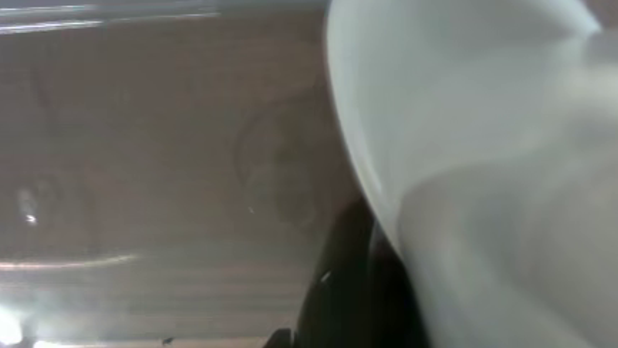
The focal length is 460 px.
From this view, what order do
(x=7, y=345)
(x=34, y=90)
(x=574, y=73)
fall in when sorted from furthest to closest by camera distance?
(x=7, y=345)
(x=34, y=90)
(x=574, y=73)

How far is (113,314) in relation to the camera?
0.577 ft

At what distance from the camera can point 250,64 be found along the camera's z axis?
149 mm

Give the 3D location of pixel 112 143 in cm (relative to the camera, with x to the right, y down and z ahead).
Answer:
(-6.5, -1.0, 16.0)

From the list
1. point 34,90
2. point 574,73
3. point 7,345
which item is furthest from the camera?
point 7,345

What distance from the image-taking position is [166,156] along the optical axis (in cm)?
15.9

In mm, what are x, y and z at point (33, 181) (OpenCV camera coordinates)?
(-93, 3, 167)

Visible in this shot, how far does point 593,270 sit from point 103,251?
17.3 centimetres

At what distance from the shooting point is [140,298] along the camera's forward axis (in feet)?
0.568

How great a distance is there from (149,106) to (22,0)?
49 millimetres

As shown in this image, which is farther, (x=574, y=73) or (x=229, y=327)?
(x=229, y=327)

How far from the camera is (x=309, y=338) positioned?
0.081 m

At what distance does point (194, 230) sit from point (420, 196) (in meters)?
0.078

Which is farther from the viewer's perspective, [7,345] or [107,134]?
[7,345]

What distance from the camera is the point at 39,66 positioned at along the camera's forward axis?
0.515 feet

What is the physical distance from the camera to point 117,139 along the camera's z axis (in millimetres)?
160

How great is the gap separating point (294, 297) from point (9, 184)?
0.105 meters

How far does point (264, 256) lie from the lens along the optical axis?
0.164 metres

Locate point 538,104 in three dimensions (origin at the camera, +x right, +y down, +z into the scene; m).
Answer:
(0.073, -0.022, 0.141)

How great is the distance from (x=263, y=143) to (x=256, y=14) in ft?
0.131

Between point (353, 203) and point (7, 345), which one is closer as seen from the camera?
point (353, 203)

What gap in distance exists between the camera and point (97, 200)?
0.166 meters
